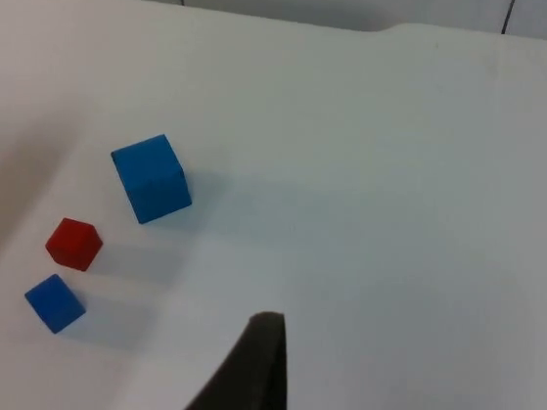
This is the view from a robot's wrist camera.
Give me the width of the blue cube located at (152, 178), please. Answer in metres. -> Roughly 0.050 metres.
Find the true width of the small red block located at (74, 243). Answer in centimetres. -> My estimate is 3.9 centimetres.
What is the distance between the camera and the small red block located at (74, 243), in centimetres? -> About 48.8 centimetres from the camera.
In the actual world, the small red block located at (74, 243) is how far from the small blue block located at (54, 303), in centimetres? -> 5.3 centimetres or so.
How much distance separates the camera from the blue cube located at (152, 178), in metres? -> Depth: 0.504 metres.
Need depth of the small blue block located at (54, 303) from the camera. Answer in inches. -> Roughly 18.0 inches from the viewpoint.
